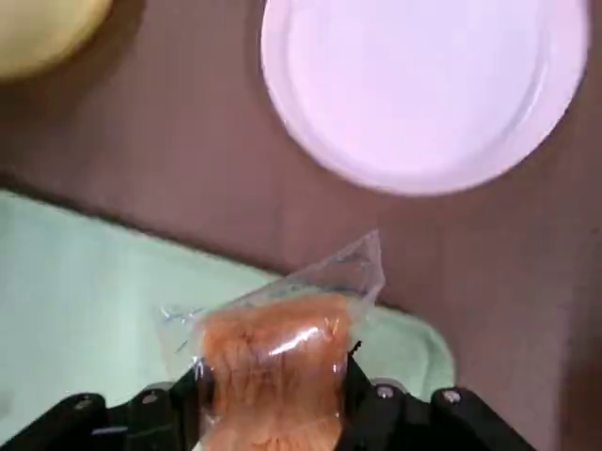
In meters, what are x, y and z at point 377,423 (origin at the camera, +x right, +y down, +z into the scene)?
(0.018, 0.048, 0.088)

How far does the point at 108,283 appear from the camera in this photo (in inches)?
9.06

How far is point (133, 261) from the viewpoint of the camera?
0.755 feet

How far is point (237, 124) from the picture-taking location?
0.771ft

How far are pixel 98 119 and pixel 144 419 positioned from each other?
0.700 feet

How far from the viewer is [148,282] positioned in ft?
0.752

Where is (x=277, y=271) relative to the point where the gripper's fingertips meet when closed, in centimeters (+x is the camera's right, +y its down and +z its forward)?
(-0.7, -2.7, 7.4)

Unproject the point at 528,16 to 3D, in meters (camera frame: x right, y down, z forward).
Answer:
(0.138, -0.129, 0.221)

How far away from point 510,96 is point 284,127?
14.1 centimetres

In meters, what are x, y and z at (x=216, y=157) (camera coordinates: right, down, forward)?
(-0.055, -0.045, 0.235)

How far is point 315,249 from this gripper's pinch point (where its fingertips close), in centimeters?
8.5

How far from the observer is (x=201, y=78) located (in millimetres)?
238

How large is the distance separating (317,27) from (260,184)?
10.7 cm

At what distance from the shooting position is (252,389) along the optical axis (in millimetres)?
118

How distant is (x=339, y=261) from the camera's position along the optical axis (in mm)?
226

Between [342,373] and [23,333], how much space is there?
0.729 feet

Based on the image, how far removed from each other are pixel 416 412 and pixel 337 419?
30 mm

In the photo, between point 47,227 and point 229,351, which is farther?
point 47,227

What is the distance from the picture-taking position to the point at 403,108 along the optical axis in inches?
8.93

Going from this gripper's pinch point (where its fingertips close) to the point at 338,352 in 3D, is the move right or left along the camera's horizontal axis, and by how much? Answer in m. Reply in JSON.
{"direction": "right", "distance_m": 0.021}

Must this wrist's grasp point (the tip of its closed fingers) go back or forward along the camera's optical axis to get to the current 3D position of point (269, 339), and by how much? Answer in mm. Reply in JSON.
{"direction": "back", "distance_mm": 34}

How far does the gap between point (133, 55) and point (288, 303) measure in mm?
208

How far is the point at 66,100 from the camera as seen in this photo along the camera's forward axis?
24.2cm

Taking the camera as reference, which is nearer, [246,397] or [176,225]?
[246,397]
